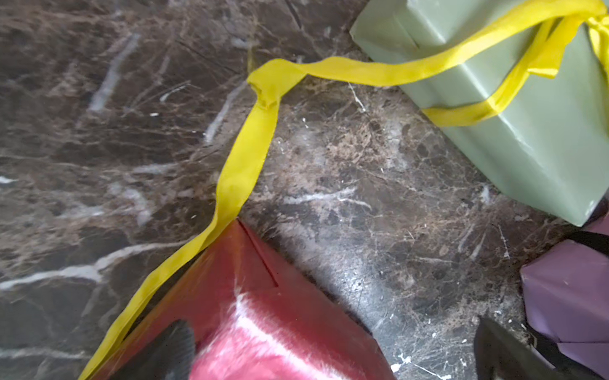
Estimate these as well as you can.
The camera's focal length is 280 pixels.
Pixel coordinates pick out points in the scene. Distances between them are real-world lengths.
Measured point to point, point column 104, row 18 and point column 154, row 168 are 7.1 cm apart.
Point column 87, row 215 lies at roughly 15.9 cm from the camera.
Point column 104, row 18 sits 14.3 cm from the camera.
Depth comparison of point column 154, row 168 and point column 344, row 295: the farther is point column 344, row 295.
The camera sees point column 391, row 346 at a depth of 22.1 cm.
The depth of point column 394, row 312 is 21.5 cm.
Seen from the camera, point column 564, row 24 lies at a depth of 11.1 cm.
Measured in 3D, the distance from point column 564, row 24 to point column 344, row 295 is 18.7 cm.
